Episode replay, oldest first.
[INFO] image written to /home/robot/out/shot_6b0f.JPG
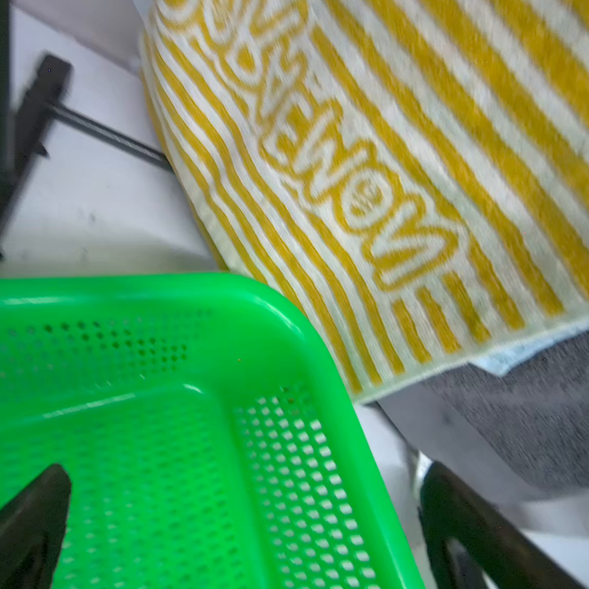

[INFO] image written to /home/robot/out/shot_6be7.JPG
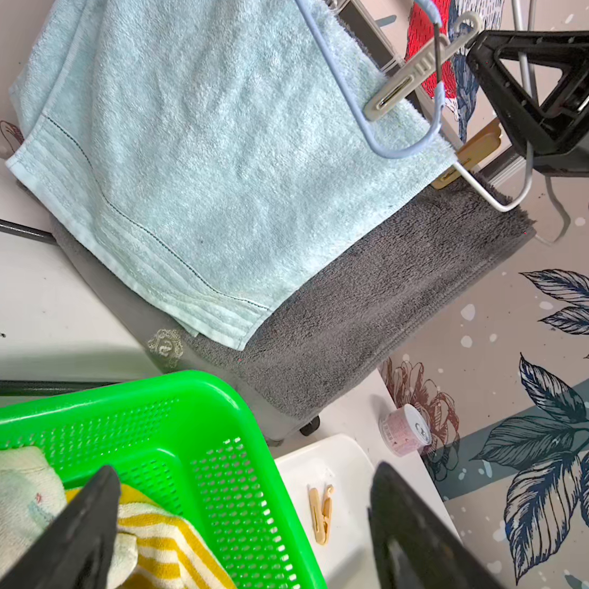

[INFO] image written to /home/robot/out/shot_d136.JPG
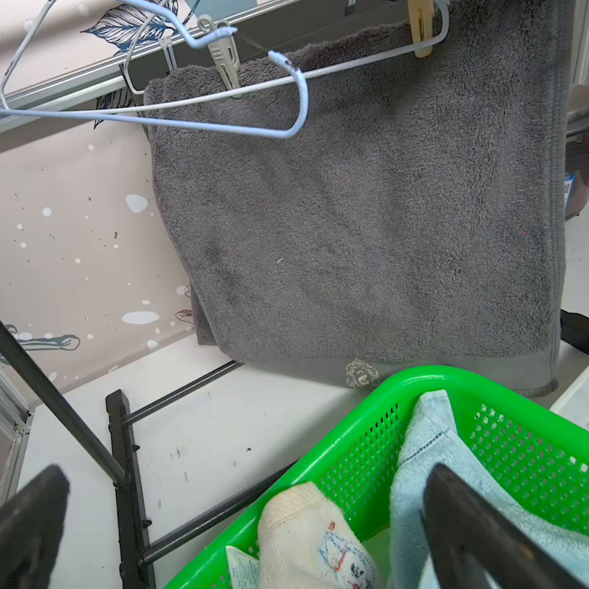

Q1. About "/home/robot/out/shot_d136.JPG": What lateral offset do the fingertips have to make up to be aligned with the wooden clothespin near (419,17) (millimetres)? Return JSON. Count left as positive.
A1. {"left_mm": -128}

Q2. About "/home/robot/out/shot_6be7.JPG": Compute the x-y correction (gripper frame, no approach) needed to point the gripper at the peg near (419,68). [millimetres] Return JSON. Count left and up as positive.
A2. {"left_mm": -113, "up_mm": 95}

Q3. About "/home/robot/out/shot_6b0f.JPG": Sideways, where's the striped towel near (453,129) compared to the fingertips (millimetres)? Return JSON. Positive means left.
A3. {"left_mm": -100}

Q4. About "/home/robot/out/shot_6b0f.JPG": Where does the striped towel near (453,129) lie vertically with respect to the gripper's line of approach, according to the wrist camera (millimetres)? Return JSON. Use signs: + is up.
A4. {"up_mm": 69}

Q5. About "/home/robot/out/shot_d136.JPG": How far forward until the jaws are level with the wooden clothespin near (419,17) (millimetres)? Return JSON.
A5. {"estimate_mm": 248}

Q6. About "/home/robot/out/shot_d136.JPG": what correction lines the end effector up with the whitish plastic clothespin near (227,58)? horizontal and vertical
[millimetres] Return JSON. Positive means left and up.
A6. {"left_mm": 13, "up_mm": 106}

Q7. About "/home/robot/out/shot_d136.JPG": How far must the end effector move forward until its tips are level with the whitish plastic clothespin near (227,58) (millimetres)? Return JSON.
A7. {"estimate_mm": 298}

